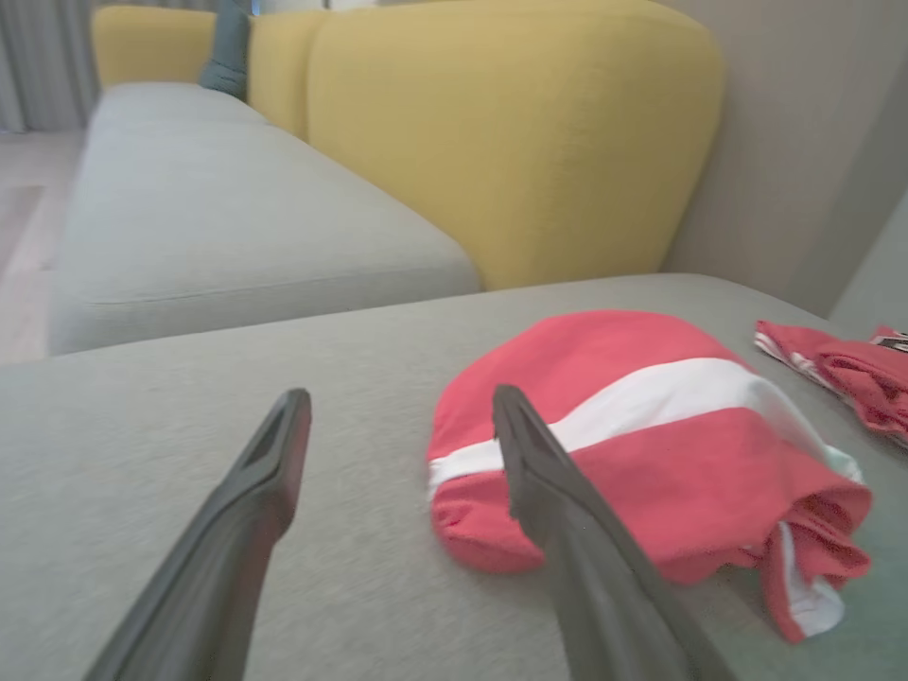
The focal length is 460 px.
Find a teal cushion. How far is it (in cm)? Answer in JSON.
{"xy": [223, 77], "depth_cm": 200.6}
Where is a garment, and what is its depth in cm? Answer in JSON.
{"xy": [698, 450], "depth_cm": 18.6}
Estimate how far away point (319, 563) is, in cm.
21.1
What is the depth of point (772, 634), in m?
0.206
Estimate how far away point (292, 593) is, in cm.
19.8
